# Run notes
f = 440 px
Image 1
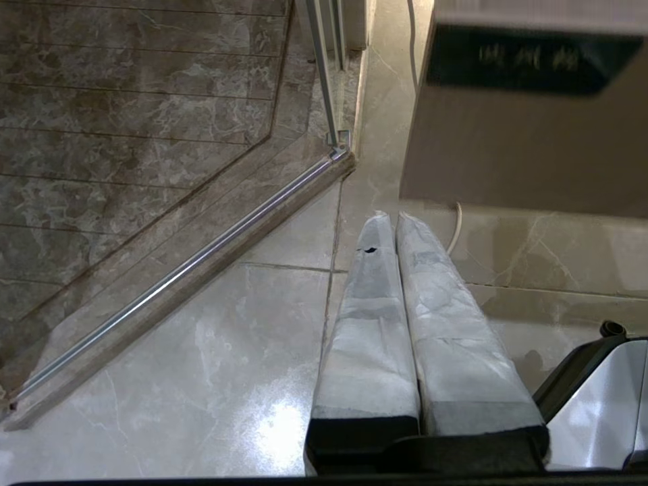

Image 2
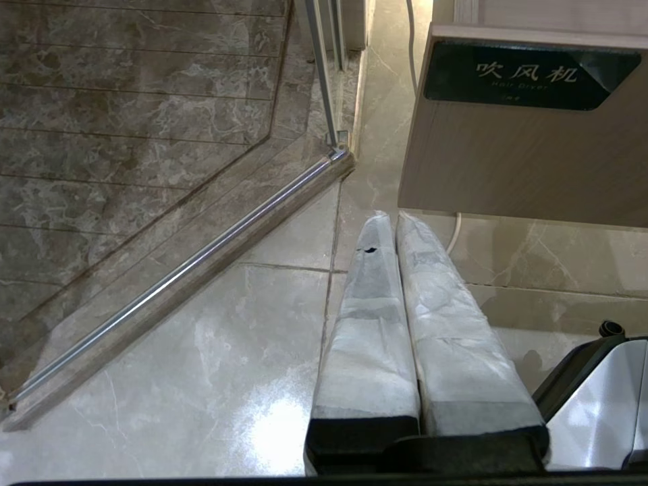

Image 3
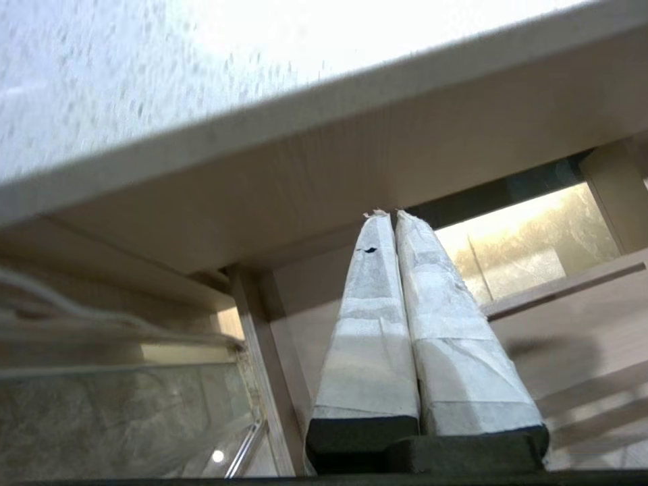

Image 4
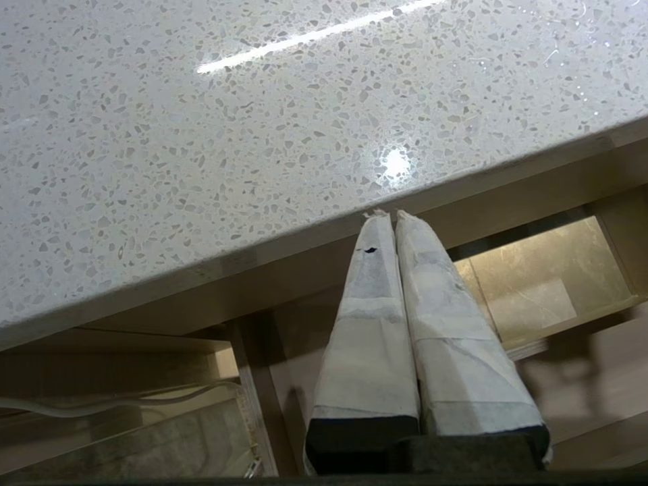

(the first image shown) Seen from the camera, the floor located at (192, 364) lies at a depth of 24.3in.
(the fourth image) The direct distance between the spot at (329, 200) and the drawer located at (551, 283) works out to 28.0in.
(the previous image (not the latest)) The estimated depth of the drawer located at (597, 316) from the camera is 28.7in.
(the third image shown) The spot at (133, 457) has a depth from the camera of 38.1in.
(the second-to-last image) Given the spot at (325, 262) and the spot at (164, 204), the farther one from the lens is the spot at (325, 262).
